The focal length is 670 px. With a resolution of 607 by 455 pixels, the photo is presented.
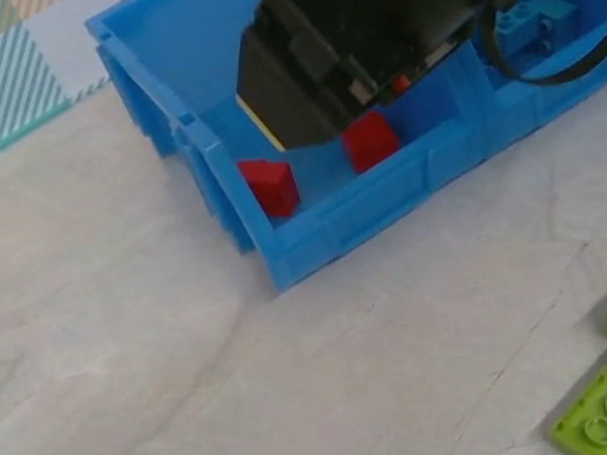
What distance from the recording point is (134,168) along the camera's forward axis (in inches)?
20.69

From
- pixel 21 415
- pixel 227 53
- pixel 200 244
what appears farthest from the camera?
pixel 227 53

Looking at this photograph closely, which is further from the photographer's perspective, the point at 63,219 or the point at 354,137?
the point at 63,219

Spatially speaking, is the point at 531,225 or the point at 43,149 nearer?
the point at 531,225

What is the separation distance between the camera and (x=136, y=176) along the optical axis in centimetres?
51.8

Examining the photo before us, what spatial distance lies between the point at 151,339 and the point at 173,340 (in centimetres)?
1.6

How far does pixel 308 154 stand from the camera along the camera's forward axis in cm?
48.4

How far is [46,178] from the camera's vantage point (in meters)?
0.544

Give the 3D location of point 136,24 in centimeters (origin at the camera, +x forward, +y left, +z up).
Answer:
(48.0, 12.3, 14.8)

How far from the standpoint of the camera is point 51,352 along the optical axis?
417 mm

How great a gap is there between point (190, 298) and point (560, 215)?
0.231 m

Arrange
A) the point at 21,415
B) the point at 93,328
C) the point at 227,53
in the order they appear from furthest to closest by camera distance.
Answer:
1. the point at 227,53
2. the point at 93,328
3. the point at 21,415

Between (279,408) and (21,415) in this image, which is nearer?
(279,408)

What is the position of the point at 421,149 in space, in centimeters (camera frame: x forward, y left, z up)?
(38.5, -6.6, 4.4)

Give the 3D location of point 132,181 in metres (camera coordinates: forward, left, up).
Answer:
(0.516, 0.135, 0.036)

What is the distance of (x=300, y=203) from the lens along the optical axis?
17.88 inches

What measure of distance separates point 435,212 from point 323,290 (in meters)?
0.088

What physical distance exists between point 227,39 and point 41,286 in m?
0.240

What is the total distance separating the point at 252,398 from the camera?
1.196ft

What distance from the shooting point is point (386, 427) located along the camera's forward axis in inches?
13.29

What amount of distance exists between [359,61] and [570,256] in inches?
7.81

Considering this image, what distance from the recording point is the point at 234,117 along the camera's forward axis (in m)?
0.538

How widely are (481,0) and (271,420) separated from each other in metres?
0.229
